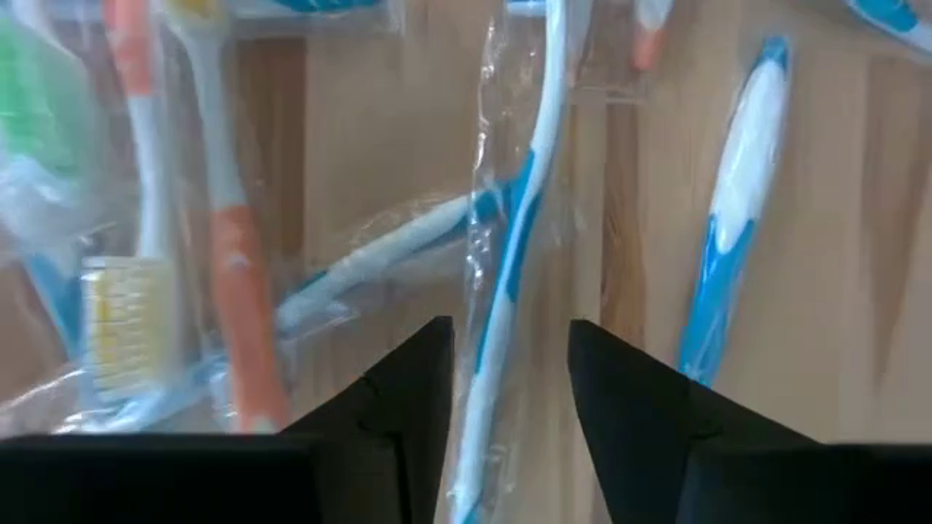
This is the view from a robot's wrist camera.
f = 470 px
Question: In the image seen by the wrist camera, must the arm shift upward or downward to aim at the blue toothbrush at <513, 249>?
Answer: Looks like up.

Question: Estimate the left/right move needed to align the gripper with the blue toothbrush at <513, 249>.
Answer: Looks like 0.002 meters to the right.

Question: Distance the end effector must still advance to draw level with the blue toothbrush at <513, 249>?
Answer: Estimated 0.029 meters.

